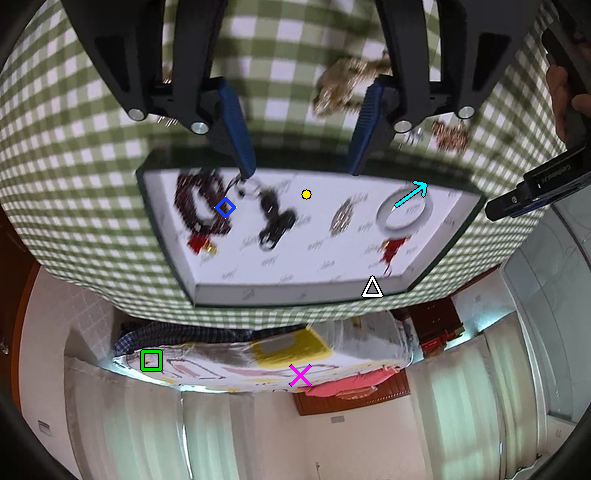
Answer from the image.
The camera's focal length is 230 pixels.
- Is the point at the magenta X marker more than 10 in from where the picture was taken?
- yes
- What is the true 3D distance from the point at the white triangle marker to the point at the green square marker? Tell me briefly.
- roughly 43.5 in
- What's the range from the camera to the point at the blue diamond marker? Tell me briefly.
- 7.5 in, roughly.
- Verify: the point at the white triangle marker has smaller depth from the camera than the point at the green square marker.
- yes
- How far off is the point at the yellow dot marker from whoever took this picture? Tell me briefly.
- Roughly 7.8 in from the viewpoint.
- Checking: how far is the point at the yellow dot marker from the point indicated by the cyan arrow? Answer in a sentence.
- I get 4.1 in.
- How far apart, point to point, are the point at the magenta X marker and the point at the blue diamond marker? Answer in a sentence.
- They're about 33.7 in apart.
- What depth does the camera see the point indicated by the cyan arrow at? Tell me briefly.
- 6.3 in or so.
